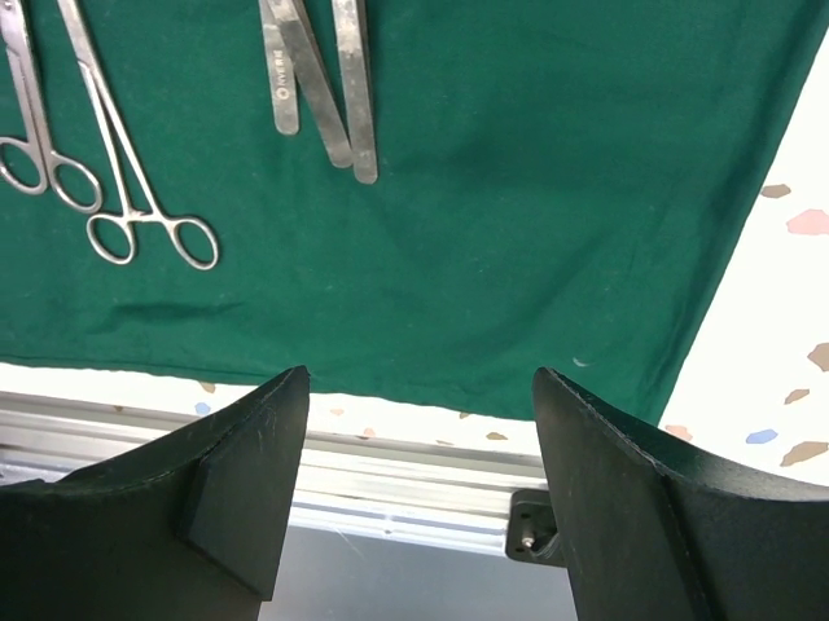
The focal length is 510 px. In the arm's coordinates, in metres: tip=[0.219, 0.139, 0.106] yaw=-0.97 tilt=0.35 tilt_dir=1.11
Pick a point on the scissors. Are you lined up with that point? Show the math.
Scissors: pixel (39, 148)
Spot straight below the gripper: (460, 243)
Error right in the picture ≈ -0.197 m
Error up in the picture ≈ 0.036 m
Picture right, in the arm's axes = (cos(yaw), sin(yaw)) = (cos(-0.97), sin(-0.97)) = (0.565, -0.825)
Picture up, in the arm's axes = (-sin(yaw), cos(yaw)) = (0.825, 0.565)
Move = error right · picture right + error up · picture up = -0.197 · (0.565, -0.825) + 0.036 · (0.825, 0.565) = (-0.082, 0.183) m
Target = tip + move = (0.219, 0.139) + (-0.082, 0.183) = (0.137, 0.322) m
Distance to move = √((-0.082)² + 0.183²) = 0.201 m
Lined up (within 0.02 m)? 0.201 ≥ 0.02, so no
